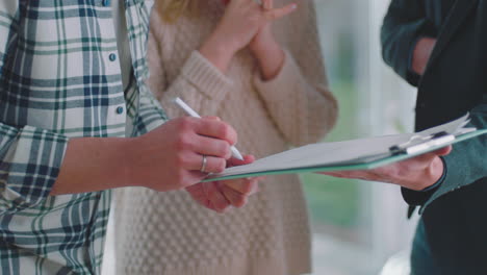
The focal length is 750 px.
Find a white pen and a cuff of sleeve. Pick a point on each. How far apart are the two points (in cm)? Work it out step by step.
White pen: at (198, 116), depth ≈ 118.3 cm
Cuff of sleeve: at (206, 76), depth ≈ 159.6 cm
Difference across the image ≈ 9.6 cm
Depth difference = 159.6 − 118.3 = 41.3 cm
Distance = √(difference across the image² + depth difference²) = √(9.6² + 41.3²) = 42.4 cm
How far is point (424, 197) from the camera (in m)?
1.205
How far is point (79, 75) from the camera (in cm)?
123.1
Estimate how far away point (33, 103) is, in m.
1.197
